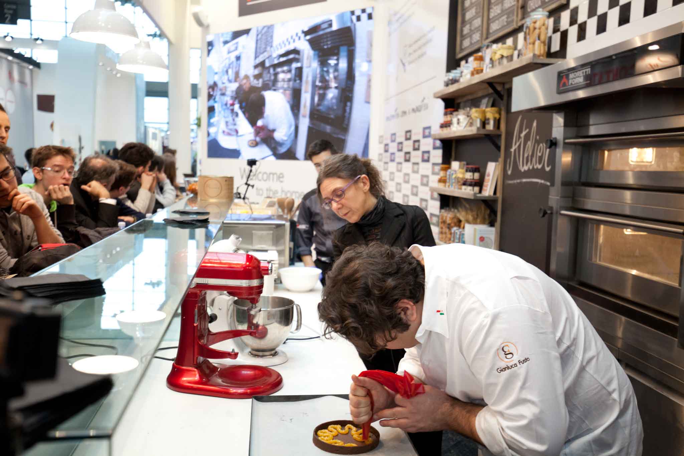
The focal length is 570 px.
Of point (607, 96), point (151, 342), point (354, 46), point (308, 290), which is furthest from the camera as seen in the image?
point (354, 46)

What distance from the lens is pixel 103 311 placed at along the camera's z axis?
1221 mm

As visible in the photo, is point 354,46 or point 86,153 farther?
point 86,153

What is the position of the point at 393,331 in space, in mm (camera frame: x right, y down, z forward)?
(131, 261, 1439)

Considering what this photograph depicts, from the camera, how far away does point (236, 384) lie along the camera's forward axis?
181cm

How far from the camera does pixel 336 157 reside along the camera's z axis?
276 cm

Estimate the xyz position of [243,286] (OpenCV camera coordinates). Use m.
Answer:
(-0.32, 0.19, 1.83)

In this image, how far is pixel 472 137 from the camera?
481 cm

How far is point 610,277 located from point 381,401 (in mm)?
1611

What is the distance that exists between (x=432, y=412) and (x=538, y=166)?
8.43 feet

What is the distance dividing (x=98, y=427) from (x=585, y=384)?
1254 millimetres

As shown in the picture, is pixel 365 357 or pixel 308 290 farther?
pixel 308 290

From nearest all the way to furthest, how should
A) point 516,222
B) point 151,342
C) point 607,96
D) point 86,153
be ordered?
point 151,342 → point 607,96 → point 516,222 → point 86,153

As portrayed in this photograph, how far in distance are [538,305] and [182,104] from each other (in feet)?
38.8

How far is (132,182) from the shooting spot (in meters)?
5.48

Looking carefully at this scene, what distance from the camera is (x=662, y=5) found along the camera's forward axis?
243 centimetres

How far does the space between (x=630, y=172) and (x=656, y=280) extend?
0.48 meters

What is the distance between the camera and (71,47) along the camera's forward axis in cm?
1017

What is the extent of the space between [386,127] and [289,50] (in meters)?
2.23

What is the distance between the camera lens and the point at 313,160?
4137 mm

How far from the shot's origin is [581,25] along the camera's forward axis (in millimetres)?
3168

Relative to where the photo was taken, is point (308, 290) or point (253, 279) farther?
point (308, 290)

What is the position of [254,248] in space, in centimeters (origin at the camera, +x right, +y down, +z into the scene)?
(-59, 14, 387)
